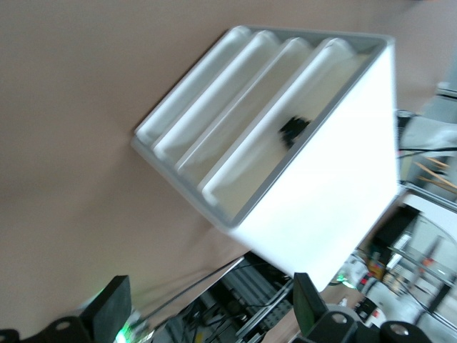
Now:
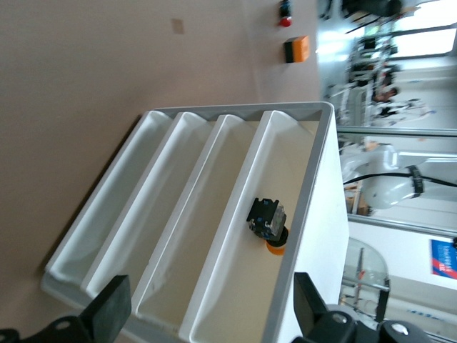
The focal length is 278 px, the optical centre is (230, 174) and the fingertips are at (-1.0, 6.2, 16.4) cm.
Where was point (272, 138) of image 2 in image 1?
[327, 67]
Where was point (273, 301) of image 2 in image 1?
[263, 183]
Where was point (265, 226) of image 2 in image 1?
[291, 139]
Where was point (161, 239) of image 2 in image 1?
[209, 126]
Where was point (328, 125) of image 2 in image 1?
[374, 59]
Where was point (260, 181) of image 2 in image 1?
[301, 103]
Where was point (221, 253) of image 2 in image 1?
[245, 144]
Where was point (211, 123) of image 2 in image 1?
[281, 44]
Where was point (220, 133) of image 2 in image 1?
[283, 54]
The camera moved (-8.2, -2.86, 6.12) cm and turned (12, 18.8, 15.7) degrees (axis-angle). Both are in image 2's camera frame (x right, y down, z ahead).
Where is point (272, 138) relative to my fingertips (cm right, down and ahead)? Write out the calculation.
Same point in image 1: (327, 67)
Lens distortion: small
Without the rotation = (327, 67) rotated by (-12, -18.8, -15.7) degrees = (209, 125)
Disparity in x = 209 − 272 = -63 px
Pixels from centre = 209 − 230 = -21 px
Depth = (focal length × move right − pixels from centre × move ahead) ÷ disparity = (278 × (-8.2) − (-21) × 6.12) ÷ (-63) = (-2279.6 − (-128.52)) ÷ (-63) = -2151.08 ÷ (-63) = 34.1 cm
Right of the camera = (x − centre x) × depth ÷ focal length = (272 − 230) × 34.1 ÷ 278 = 5.2 cm
Down from the camera = (y − centre y) × depth ÷ focal length = (138 − 174) × 34.1 ÷ 278 = -4.4 cm
Offset = (right, down, depth) − fingertips = (5.2, -4.4, 34.1) − (-1.0, 6.2, 16.4) = (6.2, -10.6, 17.7) cm
Between the fingers? no
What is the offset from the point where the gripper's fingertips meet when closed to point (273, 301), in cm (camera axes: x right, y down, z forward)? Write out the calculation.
Same point in image 1: (263, 183)
Lens distortion: small
Without the rotation = (263, 183) rotated by (-12, -18.8, -15.7) degrees = (181, 246)
Disparity in x = 181 − 273 = -92 px
Pixels from centre = 181 − 230 = -49 px
Depth = (focal length × move right − pixels from centre × move ahead) ÷ disparity = (278 × (-8.2) − (-49) × 6.12) ÷ (-92) = (-2279.6 − (-299.88)) ÷ (-92) = -1979.72 ÷ (-92) = 21.5 cm
Right of the camera = (x − centre x) × depth ÷ focal length = (273 − 230) × 21.5 ÷ 278 = 3.3 cm
Down from the camera = (y − centre y) × depth ÷ focal length = (301 − 174) × 21.5 ÷ 278 = 9.8 cm
Offset = (right, down, depth) − fingertips = (3.3, 9.8, 21.5) − (-1.0, 6.2, 16.4) = (4.3, 3.6, 5.1) cm
Between the fingers? no
